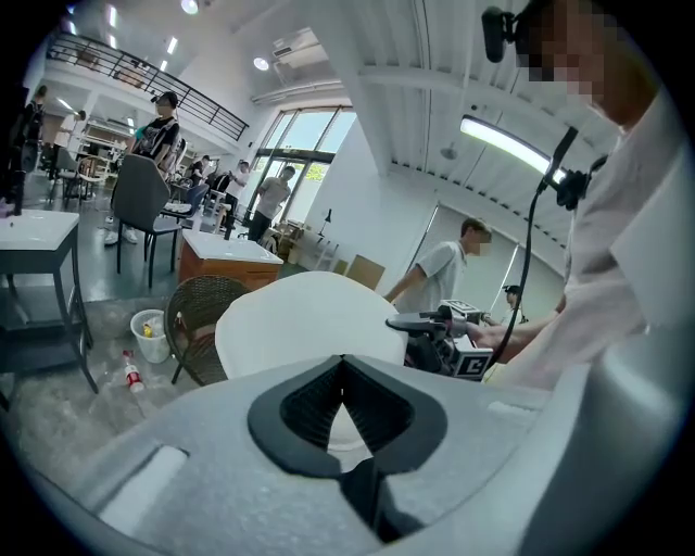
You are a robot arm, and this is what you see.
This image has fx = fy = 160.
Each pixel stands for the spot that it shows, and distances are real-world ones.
Q: distance between point (353, 213) and point (304, 207)?
=> It's about 138 cm.
I need to know: is point (304, 207) over 240 cm from the camera?
=> yes
Please determine whether point (411, 182) is closer to the camera than point (483, 336).
=> no
Between point (430, 134) and point (353, 213), which is further from where the shot was taken?
=> Point (353, 213) is deeper.
